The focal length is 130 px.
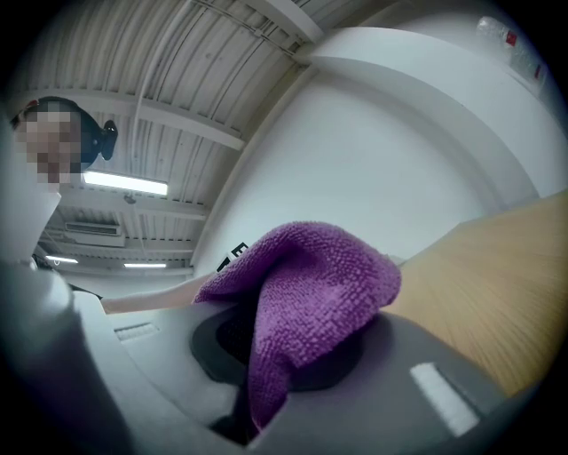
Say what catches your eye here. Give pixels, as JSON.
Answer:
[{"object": "cloth", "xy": [311, 292]}]

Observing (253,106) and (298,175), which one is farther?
(253,106)

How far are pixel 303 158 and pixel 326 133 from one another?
278 mm

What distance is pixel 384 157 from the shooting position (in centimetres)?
62.9

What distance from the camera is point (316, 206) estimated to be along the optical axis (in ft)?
3.220

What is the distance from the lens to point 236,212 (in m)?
1.876

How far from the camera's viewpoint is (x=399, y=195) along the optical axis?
0.578 metres

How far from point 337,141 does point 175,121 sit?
5.386 feet

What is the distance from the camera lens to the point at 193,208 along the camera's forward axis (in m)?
2.443

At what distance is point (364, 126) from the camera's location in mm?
702

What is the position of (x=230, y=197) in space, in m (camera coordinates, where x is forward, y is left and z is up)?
(2.023, 0.831, 0.406)

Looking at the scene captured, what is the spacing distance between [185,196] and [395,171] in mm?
2997

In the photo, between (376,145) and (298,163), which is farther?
(298,163)

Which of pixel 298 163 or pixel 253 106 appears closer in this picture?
pixel 298 163

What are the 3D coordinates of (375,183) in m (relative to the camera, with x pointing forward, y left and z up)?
(0.675, -0.540, 0.232)

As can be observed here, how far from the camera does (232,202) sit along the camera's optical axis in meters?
1.964

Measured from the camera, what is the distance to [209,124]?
1266 mm

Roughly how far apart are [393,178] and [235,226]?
1847mm
